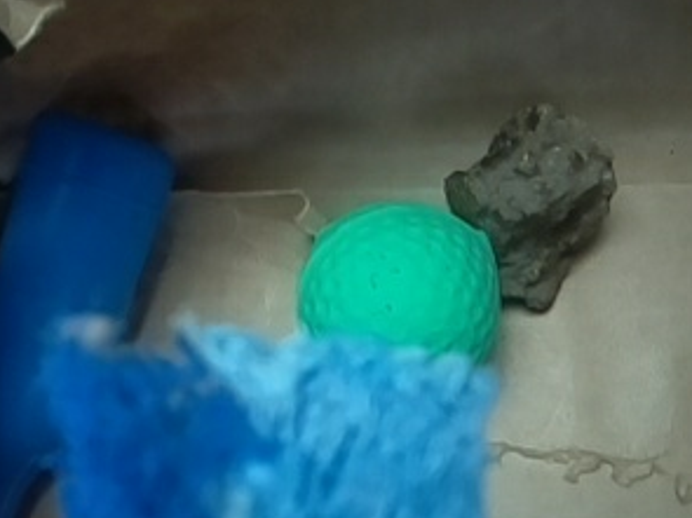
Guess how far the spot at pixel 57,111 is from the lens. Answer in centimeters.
17.2 centimeters
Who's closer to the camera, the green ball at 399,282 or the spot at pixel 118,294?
the green ball at 399,282
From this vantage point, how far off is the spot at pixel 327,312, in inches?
5.7 inches
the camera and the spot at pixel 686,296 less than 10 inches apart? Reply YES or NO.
YES
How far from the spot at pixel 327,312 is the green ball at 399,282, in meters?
0.014 meters
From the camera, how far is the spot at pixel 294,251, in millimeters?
185 millimeters
